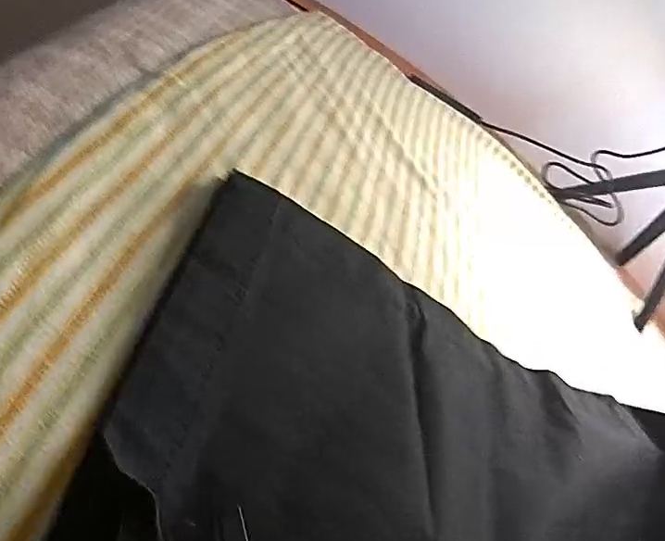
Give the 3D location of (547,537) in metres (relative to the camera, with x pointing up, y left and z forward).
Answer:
(-0.100, -0.093, 0.202)

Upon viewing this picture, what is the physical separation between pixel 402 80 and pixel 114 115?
29.3cm

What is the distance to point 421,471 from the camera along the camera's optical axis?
175 mm

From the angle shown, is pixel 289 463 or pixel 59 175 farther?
pixel 59 175

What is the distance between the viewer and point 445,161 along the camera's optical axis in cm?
38.4

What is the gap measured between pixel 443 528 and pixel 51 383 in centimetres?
12.4

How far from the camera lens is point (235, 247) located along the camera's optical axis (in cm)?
19.2

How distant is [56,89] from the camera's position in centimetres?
20.2

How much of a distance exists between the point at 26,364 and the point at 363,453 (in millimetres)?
100

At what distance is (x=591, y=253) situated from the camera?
0.49m

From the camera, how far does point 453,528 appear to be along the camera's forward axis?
6.60 inches

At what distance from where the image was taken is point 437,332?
0.760 ft

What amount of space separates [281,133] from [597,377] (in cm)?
24.9

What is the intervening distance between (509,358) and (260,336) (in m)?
0.14

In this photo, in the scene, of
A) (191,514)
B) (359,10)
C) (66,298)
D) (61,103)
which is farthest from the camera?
(359,10)

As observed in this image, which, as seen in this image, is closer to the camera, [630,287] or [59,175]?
[59,175]

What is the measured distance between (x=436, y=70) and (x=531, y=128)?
0.11 metres

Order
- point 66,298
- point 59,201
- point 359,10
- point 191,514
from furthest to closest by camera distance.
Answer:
point 359,10
point 59,201
point 66,298
point 191,514

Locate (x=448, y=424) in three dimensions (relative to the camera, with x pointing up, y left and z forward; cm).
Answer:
(-5.3, -4.4, 20.0)

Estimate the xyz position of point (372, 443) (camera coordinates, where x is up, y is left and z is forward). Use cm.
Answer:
(-5.2, -1.4, 17.1)

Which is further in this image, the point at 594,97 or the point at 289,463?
the point at 594,97

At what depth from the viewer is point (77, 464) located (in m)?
0.12

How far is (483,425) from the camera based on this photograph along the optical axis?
21.5 cm
